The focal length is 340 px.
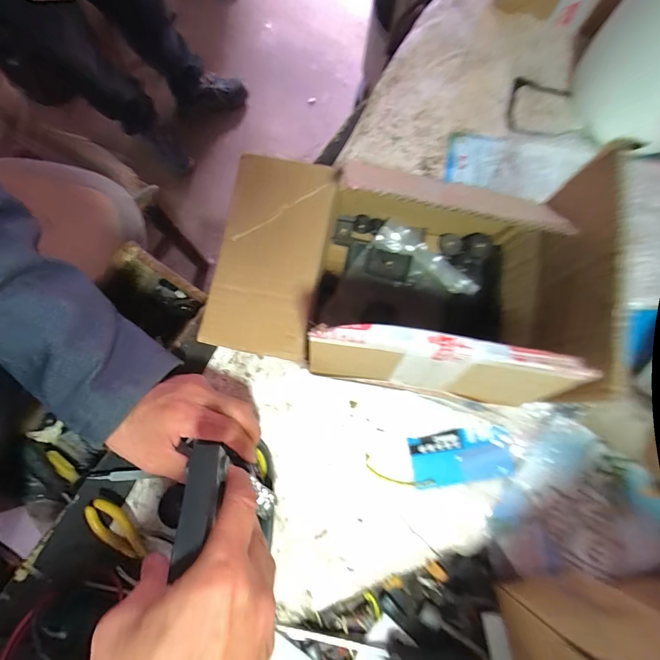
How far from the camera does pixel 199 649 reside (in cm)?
15.5

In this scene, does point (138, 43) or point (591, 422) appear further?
point (138, 43)

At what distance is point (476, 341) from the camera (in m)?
0.20

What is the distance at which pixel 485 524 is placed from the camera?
33.9 cm

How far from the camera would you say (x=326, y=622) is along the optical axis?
1.081 ft

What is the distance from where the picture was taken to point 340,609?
0.33 metres

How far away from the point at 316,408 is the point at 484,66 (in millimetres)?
497

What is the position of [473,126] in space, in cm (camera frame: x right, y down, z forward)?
(18.5, -26.3, 43.7)

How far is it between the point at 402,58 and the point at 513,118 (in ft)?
0.54

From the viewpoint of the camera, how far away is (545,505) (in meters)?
0.34

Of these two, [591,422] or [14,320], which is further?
[591,422]

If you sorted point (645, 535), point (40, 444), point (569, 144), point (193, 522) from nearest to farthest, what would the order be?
1. point (193, 522)
2. point (645, 535)
3. point (569, 144)
4. point (40, 444)

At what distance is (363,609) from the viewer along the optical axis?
13.06 inches

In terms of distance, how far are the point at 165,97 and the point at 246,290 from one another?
1233mm

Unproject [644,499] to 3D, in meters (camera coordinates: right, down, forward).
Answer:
(0.323, 0.174, 0.349)

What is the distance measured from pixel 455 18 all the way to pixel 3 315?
651 millimetres

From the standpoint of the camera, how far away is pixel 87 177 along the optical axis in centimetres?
72.0

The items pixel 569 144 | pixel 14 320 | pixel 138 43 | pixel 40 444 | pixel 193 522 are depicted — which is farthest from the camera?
pixel 138 43

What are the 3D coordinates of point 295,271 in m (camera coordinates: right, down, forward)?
(-0.029, -0.049, 0.284)

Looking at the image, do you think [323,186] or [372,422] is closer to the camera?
[323,186]

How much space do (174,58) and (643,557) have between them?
5.105 ft

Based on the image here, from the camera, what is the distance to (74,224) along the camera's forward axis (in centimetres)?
72.9

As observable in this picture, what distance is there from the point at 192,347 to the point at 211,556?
0.23 m
